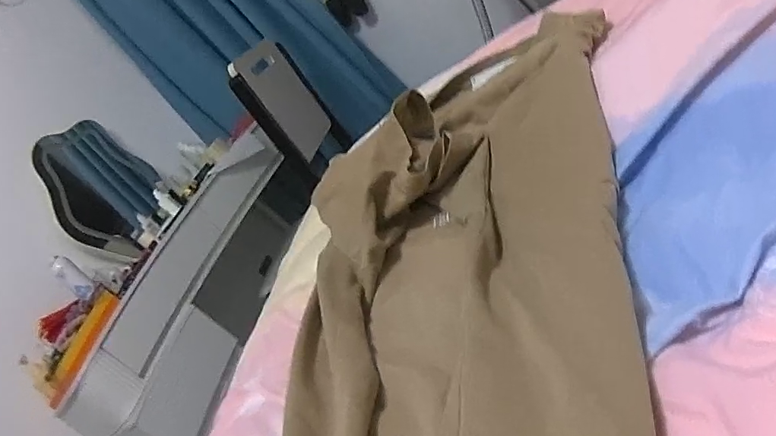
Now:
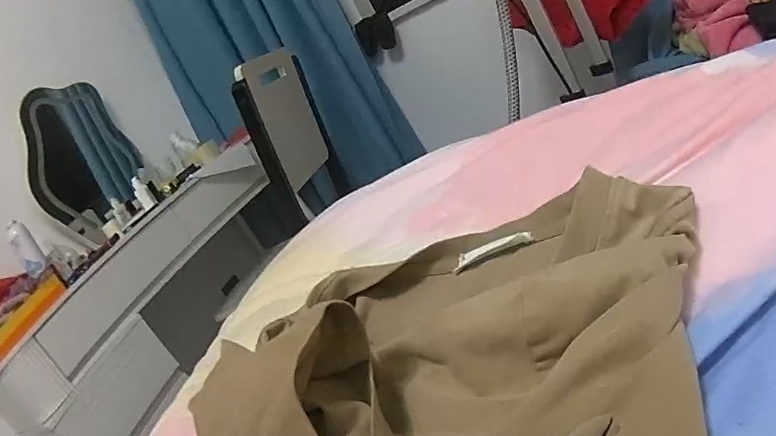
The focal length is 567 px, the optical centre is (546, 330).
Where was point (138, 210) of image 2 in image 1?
[166, 218]
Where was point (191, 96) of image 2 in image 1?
[187, 106]
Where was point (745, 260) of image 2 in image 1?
[656, 93]
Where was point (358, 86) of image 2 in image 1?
[342, 55]
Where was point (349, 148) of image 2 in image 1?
[347, 111]
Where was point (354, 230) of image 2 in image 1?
hidden
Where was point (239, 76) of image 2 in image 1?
[233, 72]
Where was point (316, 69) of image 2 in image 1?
[300, 50]
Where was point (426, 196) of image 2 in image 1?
hidden
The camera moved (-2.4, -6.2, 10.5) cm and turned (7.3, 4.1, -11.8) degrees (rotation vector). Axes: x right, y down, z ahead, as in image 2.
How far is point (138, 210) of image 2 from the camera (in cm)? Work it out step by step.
In image 1: (166, 218)
Lens distortion: too large to triangulate
Depth ≈ 127.9 cm
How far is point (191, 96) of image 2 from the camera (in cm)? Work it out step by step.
In image 1: (187, 106)
Lens distortion: too large to triangulate
Depth ≈ 155.4 cm
